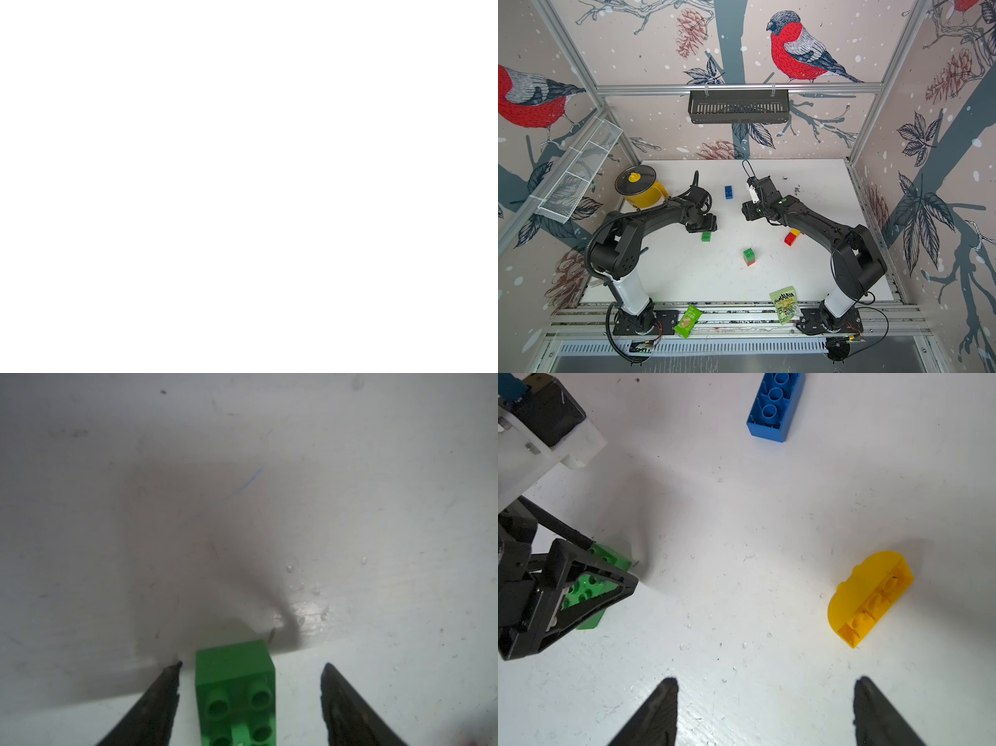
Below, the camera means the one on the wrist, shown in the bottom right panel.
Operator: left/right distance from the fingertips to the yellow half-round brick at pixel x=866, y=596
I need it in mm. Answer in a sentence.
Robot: To line the gripper up with the yellow half-round brick at pixel x=866, y=596, it needs to move 64 mm right.
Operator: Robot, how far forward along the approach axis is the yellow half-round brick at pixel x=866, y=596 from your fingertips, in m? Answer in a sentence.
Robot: The forward distance from the fingertips along the gripper's pointing direction to the yellow half-round brick at pixel x=866, y=596 is 0.084 m.
